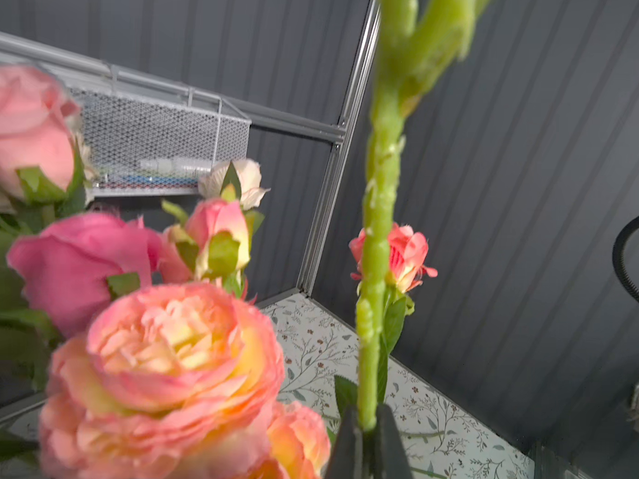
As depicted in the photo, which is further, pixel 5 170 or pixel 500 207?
pixel 500 207

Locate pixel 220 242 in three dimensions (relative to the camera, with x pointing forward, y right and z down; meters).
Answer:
(0.125, -0.036, 0.001)

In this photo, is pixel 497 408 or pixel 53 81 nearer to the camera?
pixel 53 81

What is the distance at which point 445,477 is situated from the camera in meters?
0.531

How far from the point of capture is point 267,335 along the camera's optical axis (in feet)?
0.426

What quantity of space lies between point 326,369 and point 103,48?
64.0 cm

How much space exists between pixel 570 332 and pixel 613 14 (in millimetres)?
556

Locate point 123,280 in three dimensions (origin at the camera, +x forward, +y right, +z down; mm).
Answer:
(146, -82, 17)

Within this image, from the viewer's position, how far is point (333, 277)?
96.2 centimetres

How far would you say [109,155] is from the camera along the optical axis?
17.38 inches

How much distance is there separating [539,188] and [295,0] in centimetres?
58.5

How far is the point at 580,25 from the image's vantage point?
50.3 centimetres

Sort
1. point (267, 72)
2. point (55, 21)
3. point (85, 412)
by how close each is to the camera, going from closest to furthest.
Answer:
1. point (85, 412)
2. point (55, 21)
3. point (267, 72)

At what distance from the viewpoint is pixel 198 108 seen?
0.526 metres

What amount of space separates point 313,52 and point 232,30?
19.6 cm

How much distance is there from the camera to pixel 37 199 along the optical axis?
0.624ft

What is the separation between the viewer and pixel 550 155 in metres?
0.556
